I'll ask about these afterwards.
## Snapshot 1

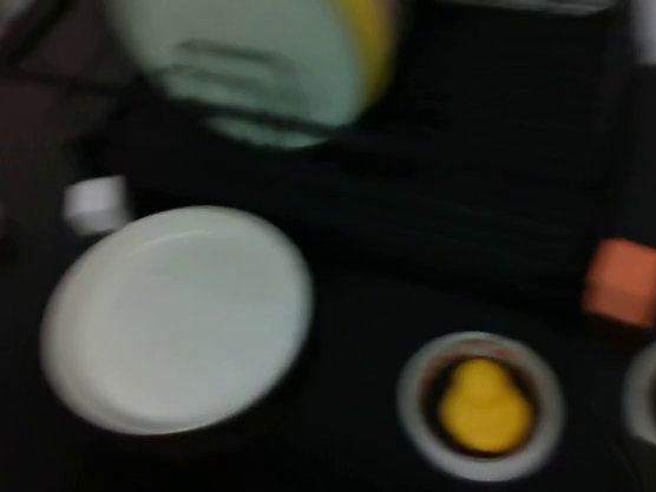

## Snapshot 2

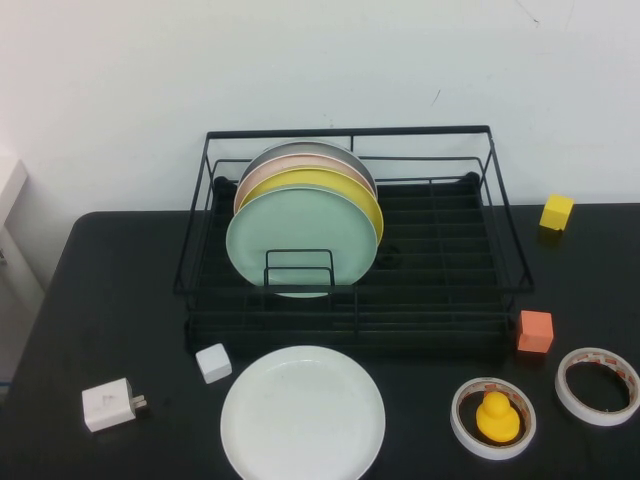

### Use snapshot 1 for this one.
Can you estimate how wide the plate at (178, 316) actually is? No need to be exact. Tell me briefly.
About 20 centimetres.

